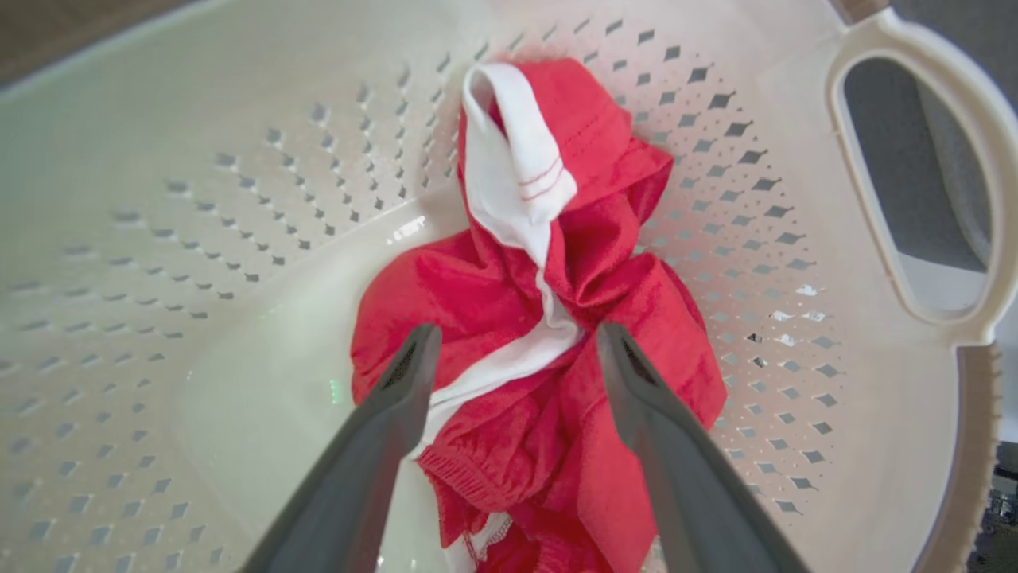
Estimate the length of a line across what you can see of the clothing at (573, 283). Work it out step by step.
Actual size ≈ 19.7 cm
Edges: (454, 542), (641, 139)
Size in the image = √((641 − 454)² + (542 − 139)²) = 444 px
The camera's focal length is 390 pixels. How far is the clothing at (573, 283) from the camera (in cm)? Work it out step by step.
Depth = focal length × actual size / size in the image = 390 × 19.7 / 444 = 17.3 cm
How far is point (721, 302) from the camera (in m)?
0.194
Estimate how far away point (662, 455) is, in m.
0.071
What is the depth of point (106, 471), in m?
0.142
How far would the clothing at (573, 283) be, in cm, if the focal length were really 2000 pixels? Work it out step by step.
Depth = focal length × actual size / size in the image = 2000 × 19.7 / 444 = 88.7 cm
